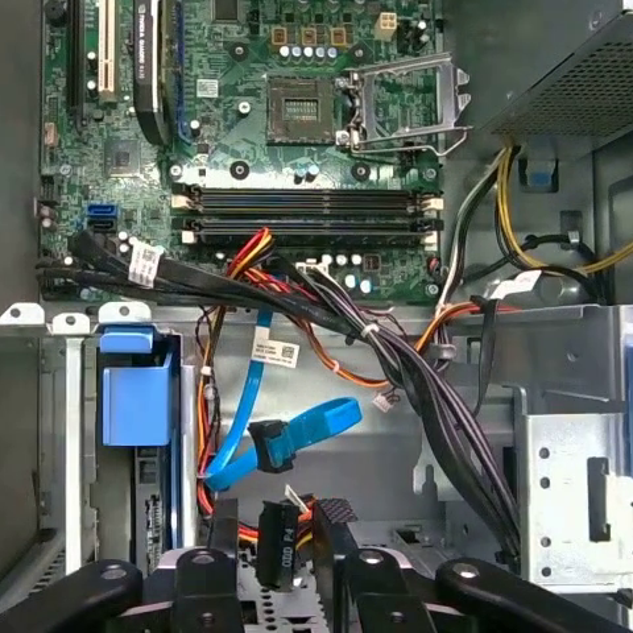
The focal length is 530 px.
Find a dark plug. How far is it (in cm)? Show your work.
Location: (274, 561)
Edge pixels: (274, 590), (280, 502)
Apparent size = sqrt((280 - 274)^2 + (590 - 502)^2) = 88 px
Actual size: about 2.5 cm
Depth = focal length * actual size / apparent size = 530 * 2.5 / 88 = 15.1 cm
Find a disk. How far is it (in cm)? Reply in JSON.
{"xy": [136, 397], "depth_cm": 17.5}
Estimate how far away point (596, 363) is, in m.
0.190
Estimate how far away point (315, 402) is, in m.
0.327
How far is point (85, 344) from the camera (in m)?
0.181
